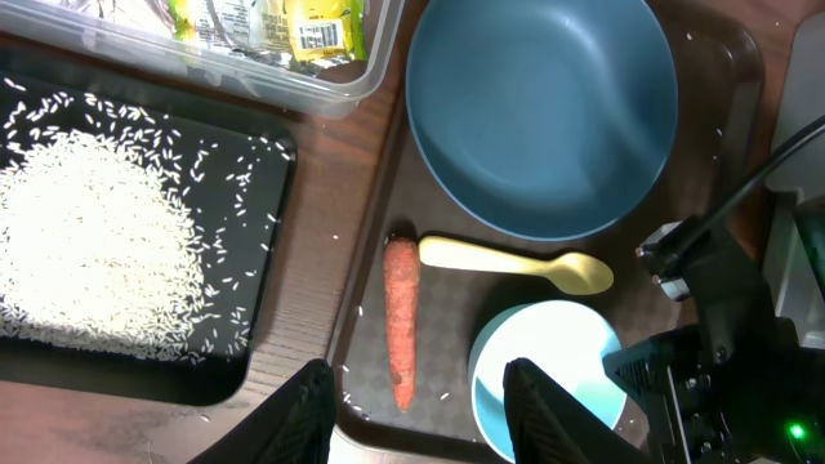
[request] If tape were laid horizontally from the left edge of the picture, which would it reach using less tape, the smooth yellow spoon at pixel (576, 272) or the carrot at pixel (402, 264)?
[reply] the carrot
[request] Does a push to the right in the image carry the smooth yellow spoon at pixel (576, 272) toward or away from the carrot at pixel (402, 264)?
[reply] away from
